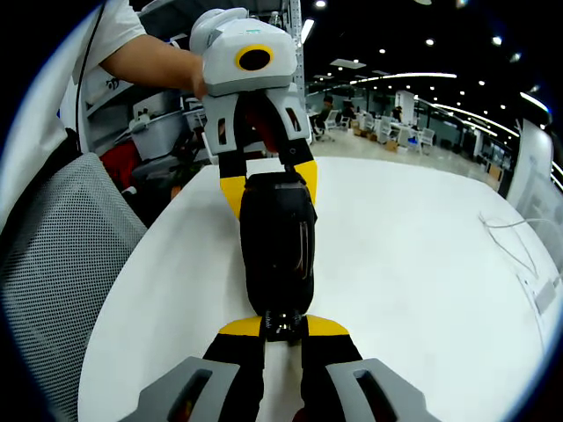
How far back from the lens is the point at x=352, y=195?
I'd say 275 mm.
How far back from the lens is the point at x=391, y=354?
I'd say 92 mm.
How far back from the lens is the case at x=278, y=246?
I'd say 100 mm.
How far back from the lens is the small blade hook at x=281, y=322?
I'd say 107 mm.
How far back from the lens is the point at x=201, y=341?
I'd say 106 mm.
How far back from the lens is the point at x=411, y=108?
I'd say 3330 mm.
